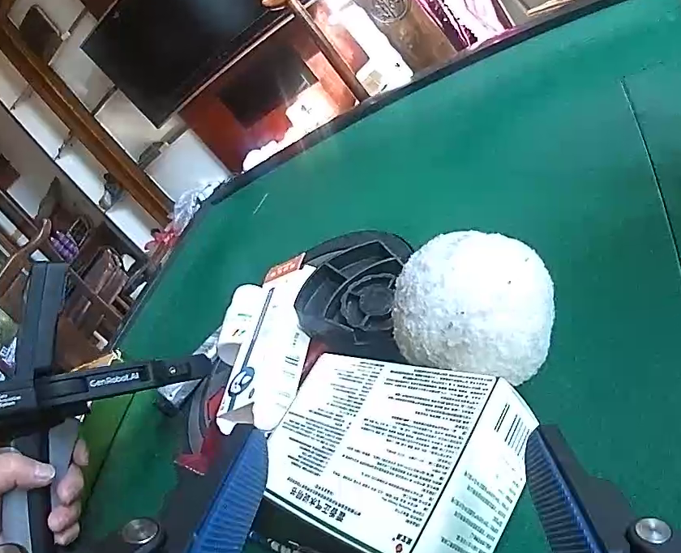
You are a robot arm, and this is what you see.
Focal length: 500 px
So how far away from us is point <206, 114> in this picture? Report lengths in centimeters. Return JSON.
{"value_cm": 256.4}
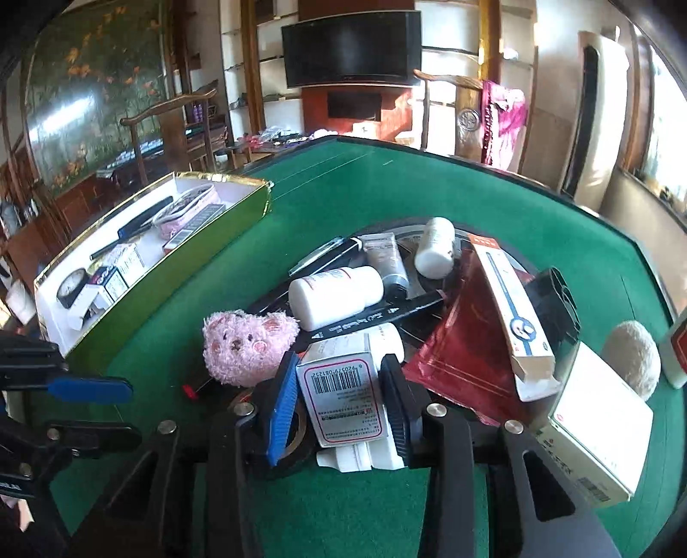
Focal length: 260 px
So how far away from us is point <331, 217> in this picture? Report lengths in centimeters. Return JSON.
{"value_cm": 30.6}
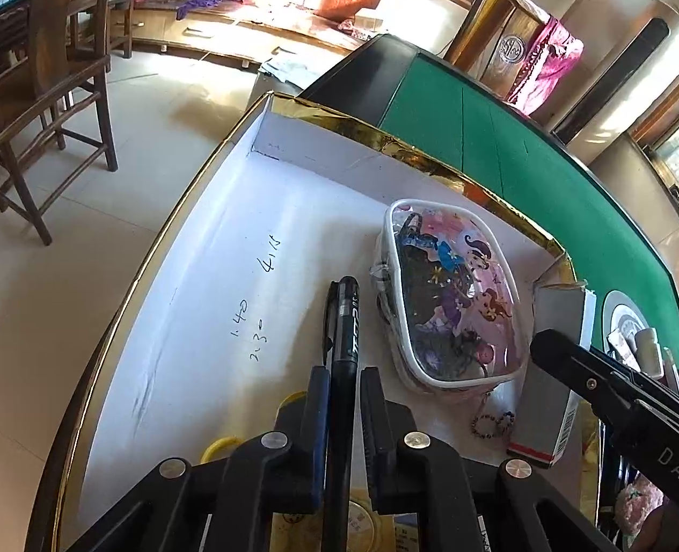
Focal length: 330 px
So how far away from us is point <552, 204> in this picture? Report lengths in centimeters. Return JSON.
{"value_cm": 33.0}
